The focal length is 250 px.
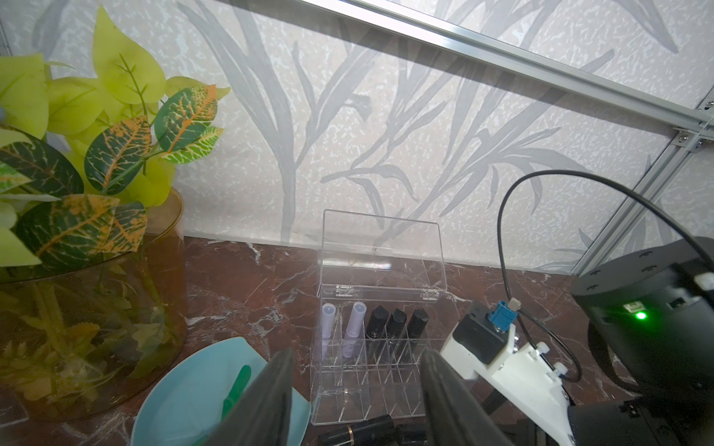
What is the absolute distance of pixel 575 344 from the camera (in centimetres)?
45.5

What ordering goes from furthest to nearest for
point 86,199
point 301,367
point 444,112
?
point 444,112, point 301,367, point 86,199

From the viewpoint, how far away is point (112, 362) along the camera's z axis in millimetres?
235

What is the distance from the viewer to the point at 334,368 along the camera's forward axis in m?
0.315

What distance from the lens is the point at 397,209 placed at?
55.2 cm

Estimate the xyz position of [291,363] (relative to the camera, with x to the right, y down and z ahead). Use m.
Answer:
(-0.023, 0.048, 0.091)

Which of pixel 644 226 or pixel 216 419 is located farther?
pixel 644 226

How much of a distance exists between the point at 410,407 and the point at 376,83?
0.450 meters

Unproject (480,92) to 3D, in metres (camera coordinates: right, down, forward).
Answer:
(0.230, -0.223, 0.461)

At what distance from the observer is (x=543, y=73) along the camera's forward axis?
0.422 metres

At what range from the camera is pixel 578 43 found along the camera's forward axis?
44.1 cm

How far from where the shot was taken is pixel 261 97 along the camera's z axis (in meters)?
0.412

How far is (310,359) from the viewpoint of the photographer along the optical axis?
322mm

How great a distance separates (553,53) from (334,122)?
0.406 meters

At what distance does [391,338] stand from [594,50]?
592 millimetres

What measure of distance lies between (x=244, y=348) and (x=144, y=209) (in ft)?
0.664

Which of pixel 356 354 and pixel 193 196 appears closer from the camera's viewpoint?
pixel 356 354
